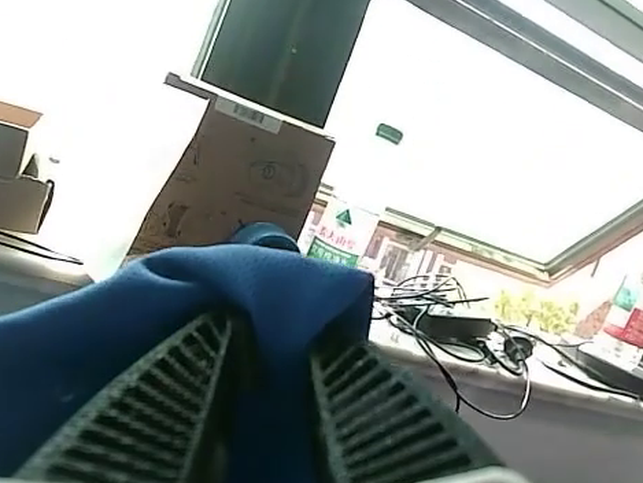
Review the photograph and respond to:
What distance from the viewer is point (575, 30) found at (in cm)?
109.0

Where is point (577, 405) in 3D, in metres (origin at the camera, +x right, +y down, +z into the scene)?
(0.331, 0.211, 0.838)

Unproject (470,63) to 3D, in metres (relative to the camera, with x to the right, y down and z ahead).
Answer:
(0.254, -0.302, 1.056)

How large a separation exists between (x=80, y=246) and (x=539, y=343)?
0.678 metres

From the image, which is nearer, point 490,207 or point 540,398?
point 540,398

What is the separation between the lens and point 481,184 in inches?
47.43

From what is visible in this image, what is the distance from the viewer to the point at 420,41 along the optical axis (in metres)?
1.003

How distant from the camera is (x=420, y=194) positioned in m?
1.168

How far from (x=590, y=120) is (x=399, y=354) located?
0.753 meters

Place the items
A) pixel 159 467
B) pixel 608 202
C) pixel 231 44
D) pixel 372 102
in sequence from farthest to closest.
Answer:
pixel 608 202 > pixel 372 102 > pixel 231 44 > pixel 159 467

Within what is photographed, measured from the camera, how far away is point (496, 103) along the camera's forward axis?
1.116 meters

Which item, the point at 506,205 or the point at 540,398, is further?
the point at 506,205

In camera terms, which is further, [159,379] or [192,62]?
[192,62]

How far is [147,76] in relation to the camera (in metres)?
0.746

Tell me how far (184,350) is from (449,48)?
1004 millimetres

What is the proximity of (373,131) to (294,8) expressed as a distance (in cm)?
18.5

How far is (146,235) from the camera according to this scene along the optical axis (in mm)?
634

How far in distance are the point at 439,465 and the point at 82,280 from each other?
0.517 m

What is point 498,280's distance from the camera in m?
1.336

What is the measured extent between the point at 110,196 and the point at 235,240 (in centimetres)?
14.3

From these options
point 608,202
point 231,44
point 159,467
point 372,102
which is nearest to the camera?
point 159,467

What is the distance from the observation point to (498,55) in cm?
106.6

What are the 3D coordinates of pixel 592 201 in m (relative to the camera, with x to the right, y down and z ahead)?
(0.562, -0.085, 1.317)
